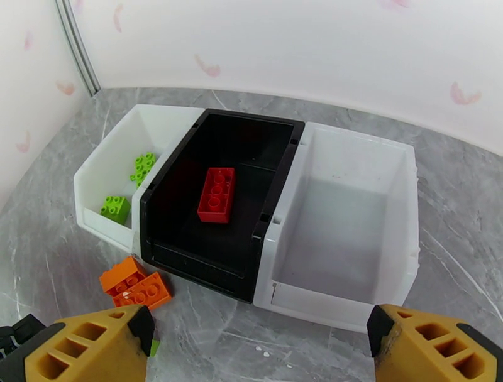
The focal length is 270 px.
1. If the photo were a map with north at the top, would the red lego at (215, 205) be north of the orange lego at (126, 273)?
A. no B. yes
B
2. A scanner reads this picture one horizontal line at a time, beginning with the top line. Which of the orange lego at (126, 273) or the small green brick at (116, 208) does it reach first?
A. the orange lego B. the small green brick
B
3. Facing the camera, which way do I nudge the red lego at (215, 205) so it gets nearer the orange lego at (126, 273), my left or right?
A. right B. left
A
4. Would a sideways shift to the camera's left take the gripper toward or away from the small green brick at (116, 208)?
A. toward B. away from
A
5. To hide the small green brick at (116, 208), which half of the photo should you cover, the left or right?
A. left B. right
A
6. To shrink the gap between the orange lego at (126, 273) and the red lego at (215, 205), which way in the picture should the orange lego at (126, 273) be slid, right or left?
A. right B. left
A
